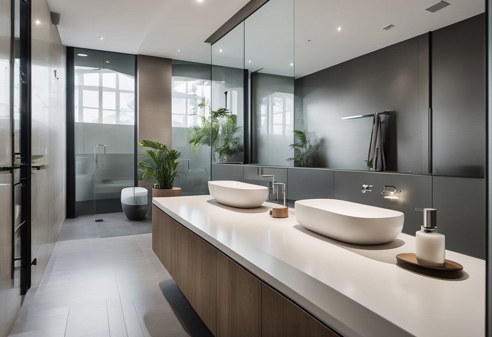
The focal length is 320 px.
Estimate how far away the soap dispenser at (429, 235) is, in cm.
91.7
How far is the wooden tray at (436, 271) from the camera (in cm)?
92.5
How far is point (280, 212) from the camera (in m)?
1.83
